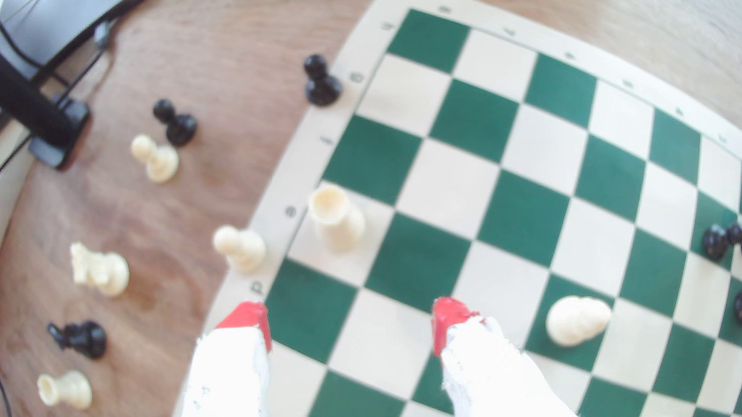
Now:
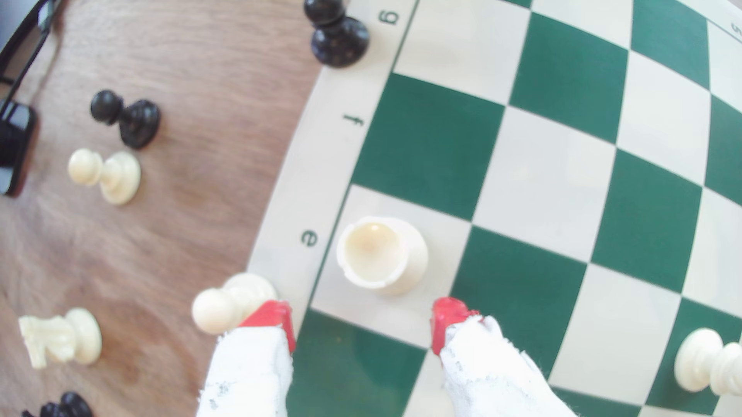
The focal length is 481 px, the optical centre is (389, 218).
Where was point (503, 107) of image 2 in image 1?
[423, 138]
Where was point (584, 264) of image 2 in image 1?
[470, 241]
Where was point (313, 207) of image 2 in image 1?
[295, 193]
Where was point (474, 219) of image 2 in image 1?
[397, 207]
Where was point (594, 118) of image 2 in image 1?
[486, 147]
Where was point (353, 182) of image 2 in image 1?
[322, 179]
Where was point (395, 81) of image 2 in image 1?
[356, 120]
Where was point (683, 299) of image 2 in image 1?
[551, 273]
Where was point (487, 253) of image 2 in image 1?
[403, 228]
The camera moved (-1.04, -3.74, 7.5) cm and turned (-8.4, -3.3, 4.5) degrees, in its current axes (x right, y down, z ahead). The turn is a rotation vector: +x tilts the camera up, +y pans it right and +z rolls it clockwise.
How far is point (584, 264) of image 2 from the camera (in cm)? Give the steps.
In image 1: (470, 241)
Lens distortion: too large to triangulate
Depth ≈ 13.0 cm
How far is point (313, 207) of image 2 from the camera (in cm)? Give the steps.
In image 1: (295, 193)
Lens distortion: small
With the camera's turn undone = (295, 193) rotated by (8.4, 3.3, -4.5) degrees = (318, 128)
Shift in y = 128 - 207 = -79 px
Pixels from centre = 128 - 218 = -90 px
Depth = (focal length × move down - pixels from centre × move ahead) / shift = (481 × (-3.74) - (-90) × 7.5) / (-79) = (-1798.94 - (-675)) / (-79) = -1123.94 / (-79) = 14.2 cm
